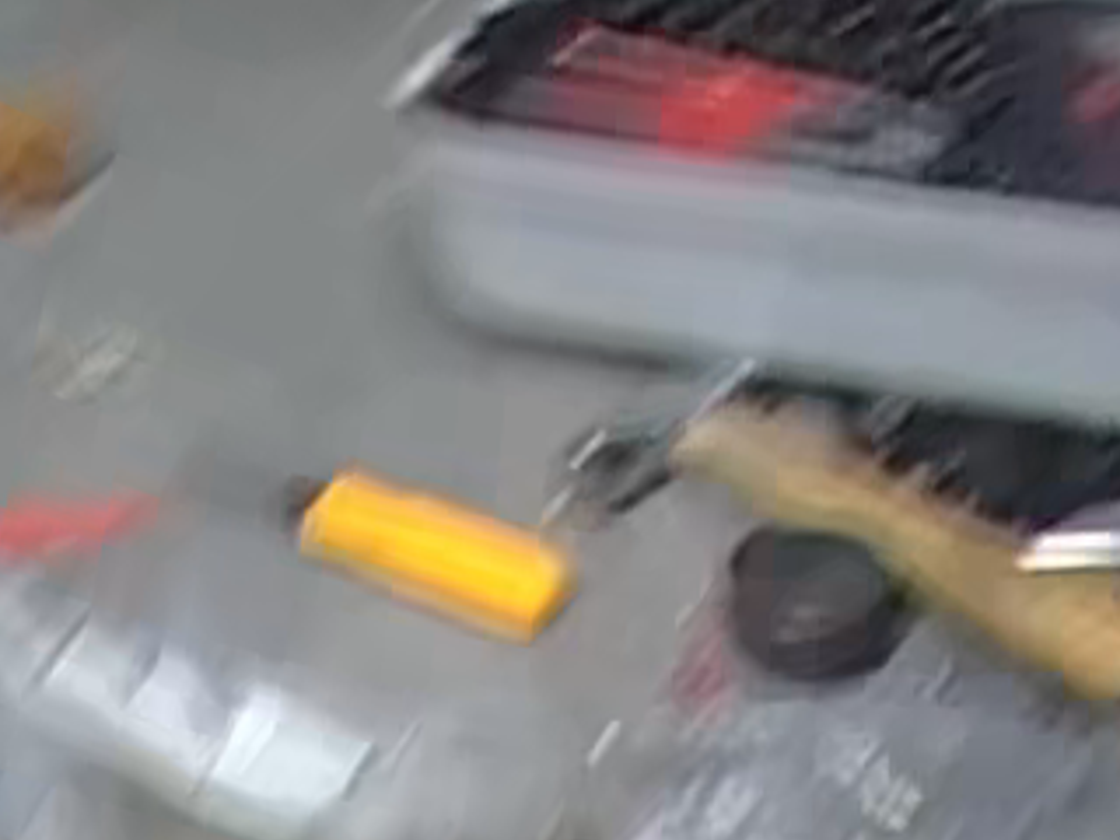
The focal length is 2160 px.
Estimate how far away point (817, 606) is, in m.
0.477
